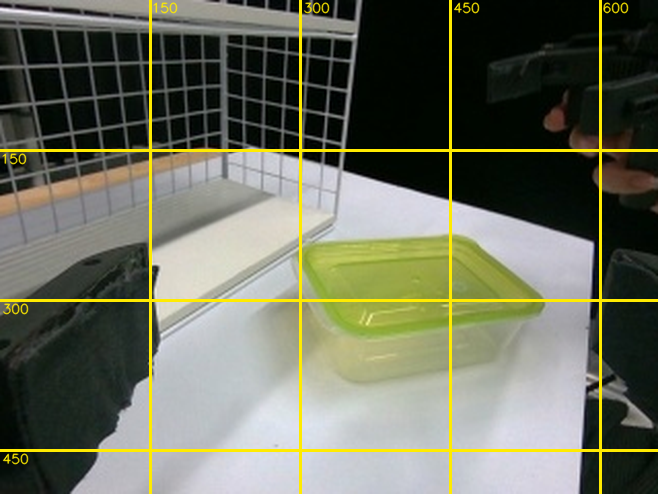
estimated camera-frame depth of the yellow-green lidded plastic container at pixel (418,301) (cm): 28.9
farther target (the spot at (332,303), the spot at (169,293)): spot at (169,293)
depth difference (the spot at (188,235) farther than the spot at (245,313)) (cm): 6.7
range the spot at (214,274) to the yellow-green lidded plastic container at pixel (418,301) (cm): 15.6
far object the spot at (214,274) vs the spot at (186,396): spot at (214,274)
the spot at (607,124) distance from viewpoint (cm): 22.5
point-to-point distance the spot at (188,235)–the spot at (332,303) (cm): 18.4
